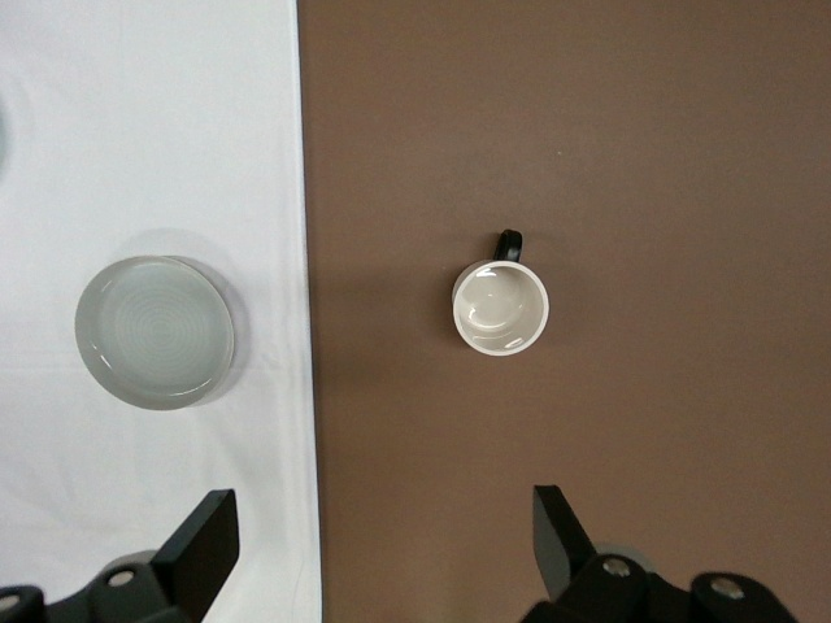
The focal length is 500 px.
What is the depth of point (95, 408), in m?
0.602
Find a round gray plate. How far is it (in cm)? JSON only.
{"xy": [153, 330], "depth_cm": 57.6}
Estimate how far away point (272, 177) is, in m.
0.549
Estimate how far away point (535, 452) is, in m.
0.603
